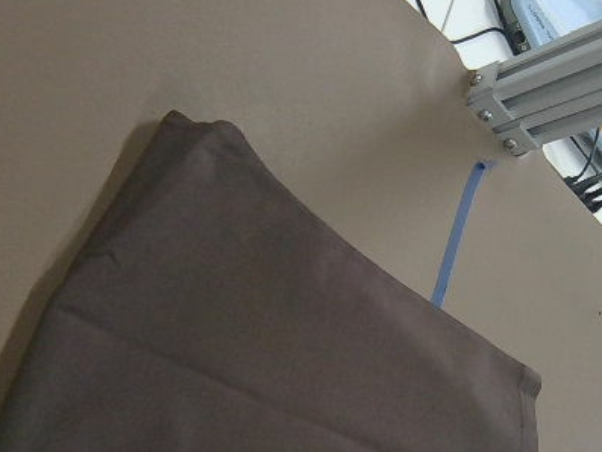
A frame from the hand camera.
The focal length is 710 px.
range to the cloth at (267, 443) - 34.8 cm
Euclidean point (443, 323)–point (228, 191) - 17.3 cm
